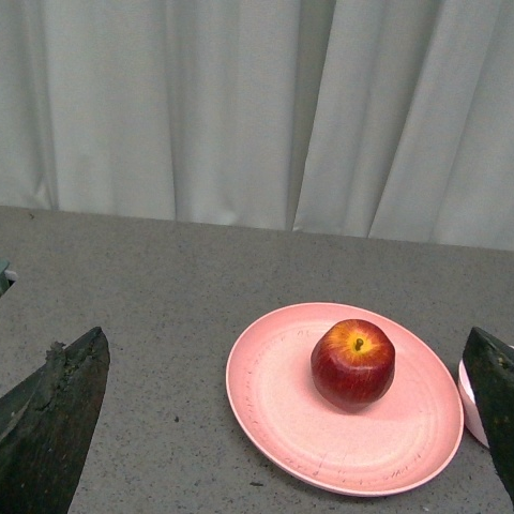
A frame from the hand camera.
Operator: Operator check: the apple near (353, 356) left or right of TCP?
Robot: Right
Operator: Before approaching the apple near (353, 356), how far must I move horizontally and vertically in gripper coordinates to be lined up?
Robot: Right by 3.6 in, down by 7.9 in
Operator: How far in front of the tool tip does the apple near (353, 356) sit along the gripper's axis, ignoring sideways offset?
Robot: About 8.5 in
